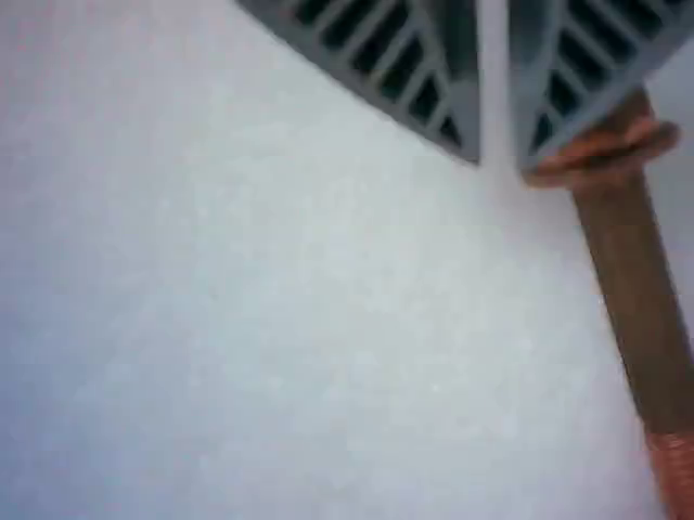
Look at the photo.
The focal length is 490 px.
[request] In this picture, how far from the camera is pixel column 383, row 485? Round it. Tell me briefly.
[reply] Roughly 0.15 m from the viewpoint.
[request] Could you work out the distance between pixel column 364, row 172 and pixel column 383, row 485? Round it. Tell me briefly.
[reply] Roughly 0.10 m.
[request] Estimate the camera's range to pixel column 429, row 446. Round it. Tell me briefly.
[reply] 0.15 m or so.
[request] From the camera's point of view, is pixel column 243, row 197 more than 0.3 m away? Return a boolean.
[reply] False
